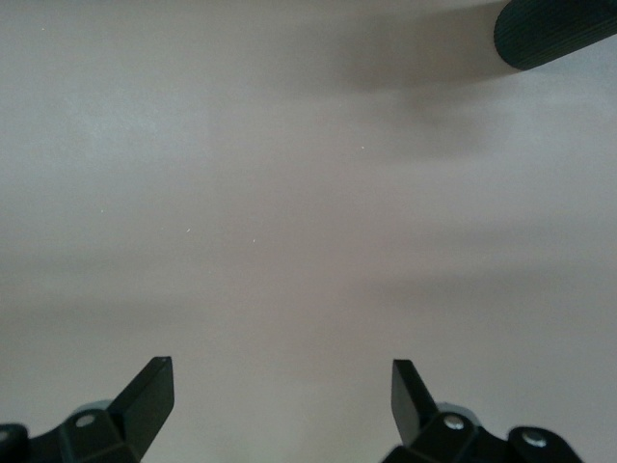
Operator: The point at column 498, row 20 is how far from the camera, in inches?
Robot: 19.5 inches
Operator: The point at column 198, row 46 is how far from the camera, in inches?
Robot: 20.1 inches
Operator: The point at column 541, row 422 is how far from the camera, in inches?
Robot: 24.4 inches
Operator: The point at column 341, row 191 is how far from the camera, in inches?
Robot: 21.6 inches
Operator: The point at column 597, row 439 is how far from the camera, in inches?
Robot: 24.6 inches
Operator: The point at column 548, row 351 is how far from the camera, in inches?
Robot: 23.5 inches
